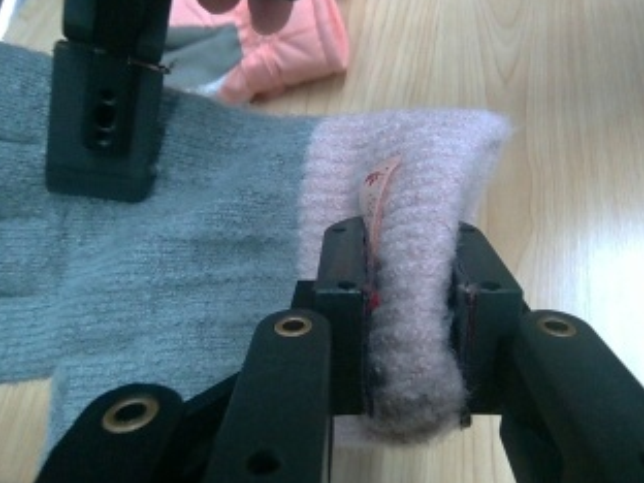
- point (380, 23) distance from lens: 0.315 metres
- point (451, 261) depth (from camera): 0.089 metres
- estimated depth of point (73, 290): 0.117 metres
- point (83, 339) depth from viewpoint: 0.114 metres
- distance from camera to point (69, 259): 0.123 metres
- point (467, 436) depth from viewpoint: 0.187 metres
